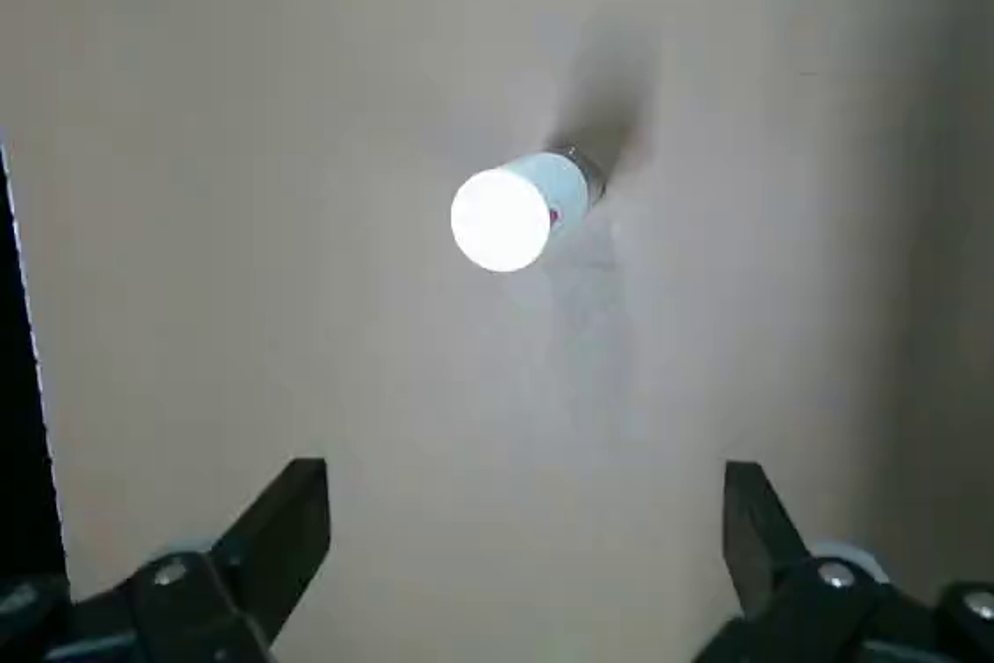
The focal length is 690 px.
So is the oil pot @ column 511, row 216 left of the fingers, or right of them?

Left

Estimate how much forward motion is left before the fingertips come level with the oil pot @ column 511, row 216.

About 24.4 cm

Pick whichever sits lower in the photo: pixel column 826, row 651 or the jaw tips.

Pixel column 826, row 651

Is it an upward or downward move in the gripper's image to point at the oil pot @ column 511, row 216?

Up

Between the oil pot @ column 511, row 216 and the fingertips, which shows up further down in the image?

The fingertips

